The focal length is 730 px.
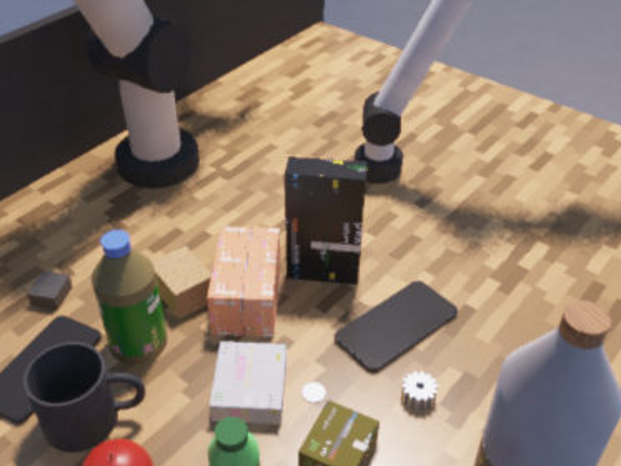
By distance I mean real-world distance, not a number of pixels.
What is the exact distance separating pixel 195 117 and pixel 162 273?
0.434m

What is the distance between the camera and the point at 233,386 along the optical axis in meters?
0.798

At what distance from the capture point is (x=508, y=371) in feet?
1.807

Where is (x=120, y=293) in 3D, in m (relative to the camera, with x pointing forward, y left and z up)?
(0.779, 0.204, -0.065)

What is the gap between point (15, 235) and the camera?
1.026m

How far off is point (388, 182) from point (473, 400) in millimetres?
399

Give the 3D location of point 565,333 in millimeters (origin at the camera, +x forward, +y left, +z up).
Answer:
(502, -171, -68)

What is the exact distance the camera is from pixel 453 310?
91.4 centimetres

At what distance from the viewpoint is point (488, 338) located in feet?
2.924

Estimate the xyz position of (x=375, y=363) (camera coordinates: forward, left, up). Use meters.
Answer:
(0.850, -0.075, -0.151)

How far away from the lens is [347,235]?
2.960 feet

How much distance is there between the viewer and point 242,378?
2.646 ft

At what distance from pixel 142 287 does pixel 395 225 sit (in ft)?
1.327

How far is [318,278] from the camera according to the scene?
957mm

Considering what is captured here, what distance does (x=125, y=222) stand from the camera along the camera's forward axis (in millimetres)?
1050
